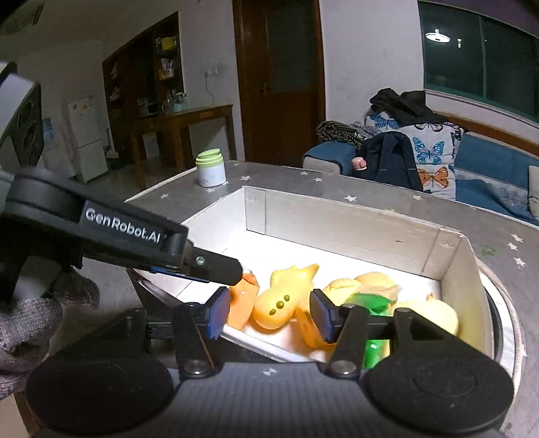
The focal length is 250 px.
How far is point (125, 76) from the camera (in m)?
2.945
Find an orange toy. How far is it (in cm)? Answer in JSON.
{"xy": [241, 307], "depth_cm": 19.2}
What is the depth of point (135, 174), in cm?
316.2
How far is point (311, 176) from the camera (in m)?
0.561
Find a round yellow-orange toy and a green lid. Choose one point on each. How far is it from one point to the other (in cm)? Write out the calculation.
Round yellow-orange toy: pixel (372, 281), depth: about 19.7 cm
Green lid: pixel (210, 159), depth: about 51.9 cm
Gap in the image plane: about 29.4 cm
Depth gap = 51.9 - 19.7 = 32.2 cm
Straight-line distance = sqrt(gap in the image plane^2 + depth gap^2) = sqrt(29.4^2 + 32.2^2) = 43.6 cm
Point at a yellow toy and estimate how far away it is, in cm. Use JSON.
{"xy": [283, 301], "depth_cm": 19.6}
